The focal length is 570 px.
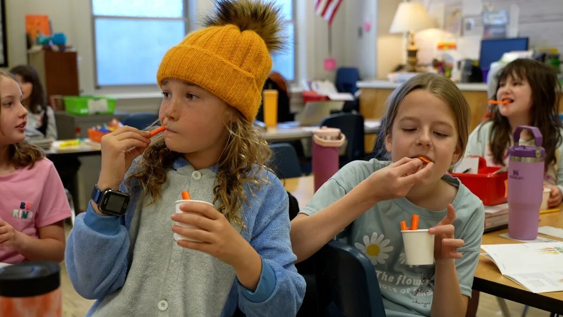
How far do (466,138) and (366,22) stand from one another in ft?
21.2

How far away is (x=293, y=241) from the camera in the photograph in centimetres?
134

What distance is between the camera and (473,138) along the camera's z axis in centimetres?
266

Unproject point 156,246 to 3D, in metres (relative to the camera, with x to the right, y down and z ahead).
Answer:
(-0.26, 0.19, 1.20)

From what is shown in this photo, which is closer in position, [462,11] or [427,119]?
[427,119]

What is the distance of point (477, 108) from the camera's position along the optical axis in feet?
18.7

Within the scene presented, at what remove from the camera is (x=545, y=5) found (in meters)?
5.88

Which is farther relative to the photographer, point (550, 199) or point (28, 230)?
point (550, 199)

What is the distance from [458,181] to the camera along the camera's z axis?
1.51 metres

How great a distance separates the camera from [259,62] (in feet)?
4.18

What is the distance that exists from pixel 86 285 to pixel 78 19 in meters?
5.40

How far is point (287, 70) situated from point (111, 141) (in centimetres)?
671

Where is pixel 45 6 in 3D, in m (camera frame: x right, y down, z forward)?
(-2.40, -1.55, 5.76)

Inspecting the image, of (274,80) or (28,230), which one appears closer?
(28,230)

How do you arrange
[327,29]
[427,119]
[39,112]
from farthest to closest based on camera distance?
1. [327,29]
2. [39,112]
3. [427,119]

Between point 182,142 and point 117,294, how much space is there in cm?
35

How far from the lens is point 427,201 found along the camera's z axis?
1.49 meters

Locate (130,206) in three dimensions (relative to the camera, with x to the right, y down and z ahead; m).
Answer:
(-0.33, 0.11, 1.24)

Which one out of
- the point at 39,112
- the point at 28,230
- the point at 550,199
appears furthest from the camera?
the point at 39,112

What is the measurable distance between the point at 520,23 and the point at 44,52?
4.92 meters

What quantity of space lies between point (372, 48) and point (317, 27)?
0.79 metres

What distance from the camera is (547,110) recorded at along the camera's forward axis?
99.4 inches

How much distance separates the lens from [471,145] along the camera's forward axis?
2638 mm
